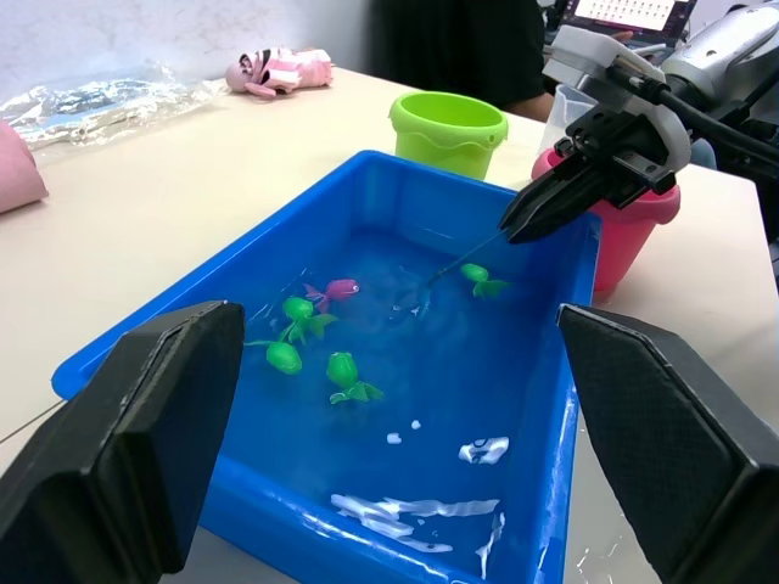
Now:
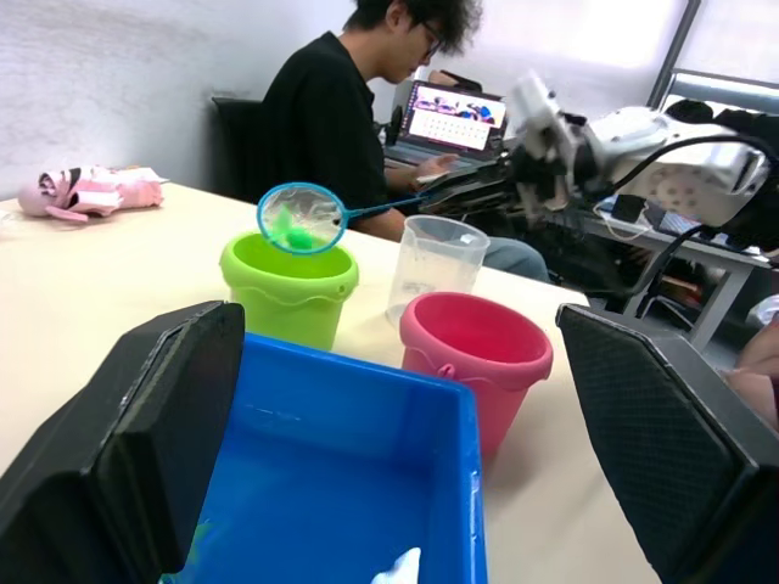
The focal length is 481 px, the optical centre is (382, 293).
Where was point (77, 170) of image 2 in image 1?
[267, 51]
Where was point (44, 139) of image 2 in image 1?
[240, 26]
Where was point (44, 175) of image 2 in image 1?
[243, 56]
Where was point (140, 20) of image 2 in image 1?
out of view
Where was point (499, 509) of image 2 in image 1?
hidden
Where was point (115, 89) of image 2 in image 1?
out of view
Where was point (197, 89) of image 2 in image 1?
out of view
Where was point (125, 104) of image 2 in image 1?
out of view
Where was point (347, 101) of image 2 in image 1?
out of view
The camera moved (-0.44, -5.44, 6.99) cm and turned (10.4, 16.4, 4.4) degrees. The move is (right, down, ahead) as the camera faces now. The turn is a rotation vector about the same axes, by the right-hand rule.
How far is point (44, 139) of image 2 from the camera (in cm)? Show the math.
In image 1: (240, 26)
Lens distortion: small
Without the rotation = (240, 26) rotated by (-10.4, -16.4, -4.4) degrees = (72, 121)
Shift in x = 72 - 44 = 28 px
Pixels from centre = 72 - 382 = -310 px
Depth = (focal length · move right - pixels from centre · move ahead) / shift = (481 · (-0.44) - (-310) · 6.99) / 28 = (-211.64 - (-2166.9)) / 28 = 1955.26 / 28 = 69.8 cm
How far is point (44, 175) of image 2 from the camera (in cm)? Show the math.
In image 1: (243, 56)
Lens distortion: small
Without the rotation = (243, 56) rotated by (-10.4, -16.4, -4.4) degrees = (76, 150)
Shift in x = 76 - 44 = 32 px
Pixels from centre = 76 - 382 = -306 px
Depth = (focal length · move right - pixels from centre · move ahead) / shift = (481 · (-0.44) - (-306) · 6.99) / 32 = (-211.64 - (-2138.94)) / 32 = 1927.3 / 32 = 60.2 cm
